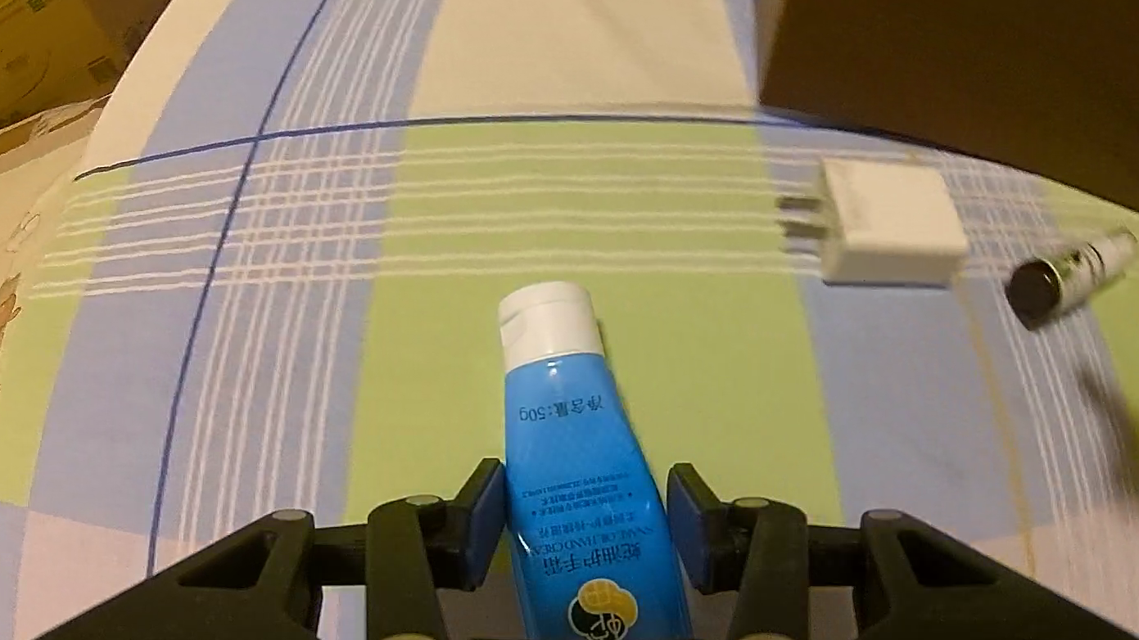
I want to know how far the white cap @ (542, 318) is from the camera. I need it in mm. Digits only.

164

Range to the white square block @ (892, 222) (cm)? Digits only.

18.5

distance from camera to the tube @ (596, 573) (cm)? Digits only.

13.1

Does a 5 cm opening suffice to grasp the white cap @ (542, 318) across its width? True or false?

true

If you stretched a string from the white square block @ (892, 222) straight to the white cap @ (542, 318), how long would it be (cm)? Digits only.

12.1

